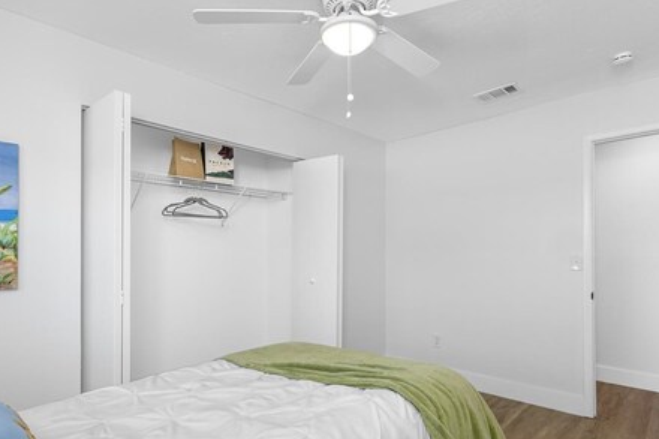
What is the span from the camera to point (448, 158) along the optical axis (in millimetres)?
4313

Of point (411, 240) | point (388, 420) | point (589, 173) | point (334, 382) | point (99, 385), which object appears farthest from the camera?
point (411, 240)

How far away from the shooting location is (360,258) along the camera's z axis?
4.30 meters

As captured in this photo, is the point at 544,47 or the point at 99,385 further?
the point at 544,47

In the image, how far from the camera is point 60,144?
2427 mm

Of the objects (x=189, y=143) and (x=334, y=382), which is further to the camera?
(x=189, y=143)

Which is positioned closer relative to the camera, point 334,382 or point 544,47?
point 334,382

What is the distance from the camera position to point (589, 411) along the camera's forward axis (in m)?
3.23

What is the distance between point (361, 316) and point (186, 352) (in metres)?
1.78

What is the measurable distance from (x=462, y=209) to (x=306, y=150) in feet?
5.26

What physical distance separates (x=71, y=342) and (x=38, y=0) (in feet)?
5.97

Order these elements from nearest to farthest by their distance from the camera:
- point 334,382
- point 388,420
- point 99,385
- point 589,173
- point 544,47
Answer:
1. point 388,420
2. point 334,382
3. point 99,385
4. point 544,47
5. point 589,173

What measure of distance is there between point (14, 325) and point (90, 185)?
0.86 meters

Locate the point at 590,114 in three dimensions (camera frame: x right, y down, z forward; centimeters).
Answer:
(203, -80, 347)

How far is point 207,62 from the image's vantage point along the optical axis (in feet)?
9.59

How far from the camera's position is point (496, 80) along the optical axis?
3.22 metres

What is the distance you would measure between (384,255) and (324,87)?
2.02 metres

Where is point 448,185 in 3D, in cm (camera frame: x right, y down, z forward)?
(117, -32, 429)

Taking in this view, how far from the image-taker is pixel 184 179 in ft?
10.2

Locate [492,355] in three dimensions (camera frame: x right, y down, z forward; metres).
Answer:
(1.48, 1.26, 3.83)

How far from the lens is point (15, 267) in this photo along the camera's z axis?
2.18 m

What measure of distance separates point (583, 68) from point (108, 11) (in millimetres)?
2989

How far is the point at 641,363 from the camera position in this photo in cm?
404
